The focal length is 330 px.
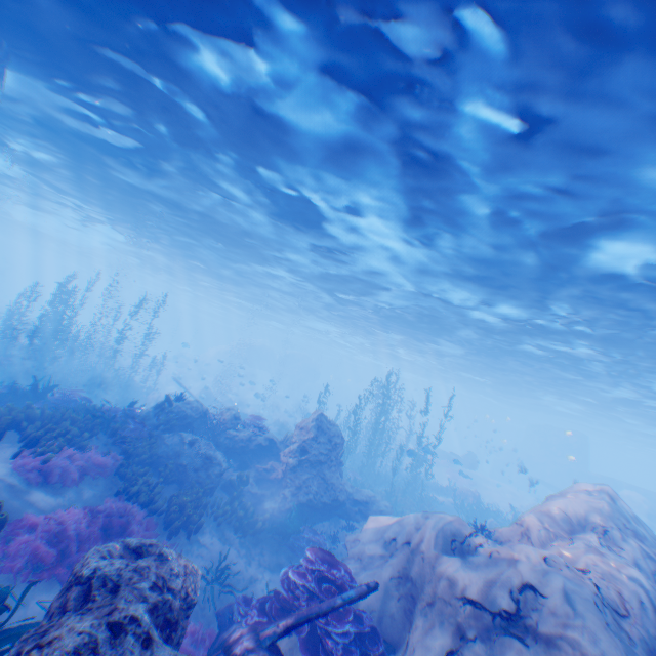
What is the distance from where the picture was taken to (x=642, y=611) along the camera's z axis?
5.94 meters

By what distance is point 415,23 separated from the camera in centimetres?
618

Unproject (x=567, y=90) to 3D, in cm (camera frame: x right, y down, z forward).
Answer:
(469, -465, 643)

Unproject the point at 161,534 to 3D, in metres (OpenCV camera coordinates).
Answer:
(-4.75, 5.89, 9.35)

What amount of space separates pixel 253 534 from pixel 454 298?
14872 mm

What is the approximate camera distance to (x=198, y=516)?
10.1 m

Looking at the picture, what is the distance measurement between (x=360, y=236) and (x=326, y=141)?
18.0ft

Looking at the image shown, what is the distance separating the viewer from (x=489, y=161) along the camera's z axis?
866 cm

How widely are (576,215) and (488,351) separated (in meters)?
18.8

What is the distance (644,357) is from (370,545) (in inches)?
717

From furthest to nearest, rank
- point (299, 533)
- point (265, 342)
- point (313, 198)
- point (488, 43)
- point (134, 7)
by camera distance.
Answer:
point (265, 342), point (313, 198), point (299, 533), point (134, 7), point (488, 43)

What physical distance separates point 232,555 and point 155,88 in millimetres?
14650

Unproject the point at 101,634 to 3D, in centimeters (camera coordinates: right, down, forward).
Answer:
(-235, 320, 341)

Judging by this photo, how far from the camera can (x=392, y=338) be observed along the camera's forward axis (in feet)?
113

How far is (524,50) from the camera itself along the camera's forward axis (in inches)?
237

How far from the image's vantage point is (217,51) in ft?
26.9

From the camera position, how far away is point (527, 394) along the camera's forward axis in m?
39.4

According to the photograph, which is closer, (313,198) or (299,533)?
(299,533)

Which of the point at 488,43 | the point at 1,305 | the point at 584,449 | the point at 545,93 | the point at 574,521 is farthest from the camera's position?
the point at 584,449

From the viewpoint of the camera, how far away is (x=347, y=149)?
392 inches

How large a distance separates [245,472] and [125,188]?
17.0 meters

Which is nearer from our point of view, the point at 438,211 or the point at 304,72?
the point at 304,72
